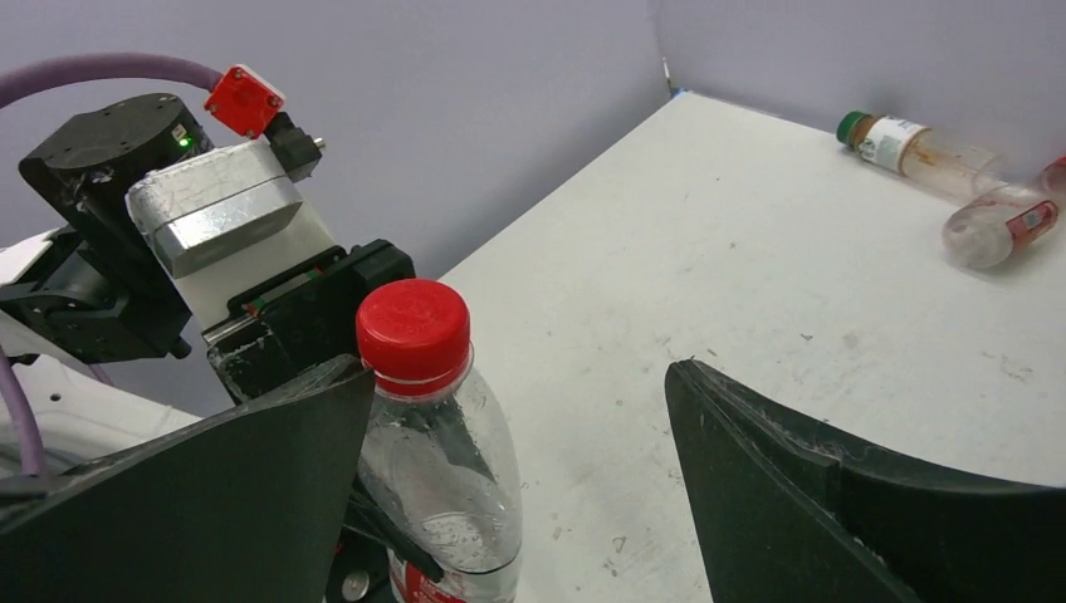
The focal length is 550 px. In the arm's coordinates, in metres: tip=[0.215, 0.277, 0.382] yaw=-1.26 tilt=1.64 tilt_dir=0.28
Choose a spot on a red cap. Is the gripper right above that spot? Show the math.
Red cap: at (412, 317)
Where the gripper would land: below the image
Error right in the image ~ -0.024 m
Error up in the image ~ 0.010 m
Image right, in the arm's axes = (cos(yaw), sin(yaw)) = (cos(-1.26), sin(-1.26)) = (0.306, -0.952)
Image up, in the arm's axes = (-sin(yaw), cos(yaw)) = (0.952, 0.306)
Move = error right * image right + error up * image up = -0.024 * (0.306, -0.952) + 0.010 * (0.952, 0.306) = (0.002, 0.026) m
Target = tip + move = (0.215, 0.277) + (0.002, 0.026) = (0.217, 0.303) m
Distance to move = sqrt(0.002**2 + 0.026**2) = 0.026 m
Lined up (within 0.02 m)? 0.026 >= 0.02, so no
